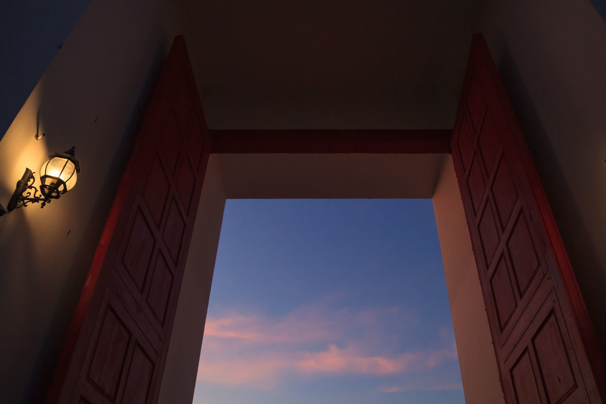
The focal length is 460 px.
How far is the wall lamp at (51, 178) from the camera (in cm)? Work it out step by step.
Endpoints: (6, 208), (79, 165)
True size ~ 34.4 cm
Apparent size = sqrt((79 - 6)**2 + (208 - 165)**2) = 85 px
Distance from the camera = focal length * true size / apparent size = 460 * 34.4 / 85 = 186.2 cm
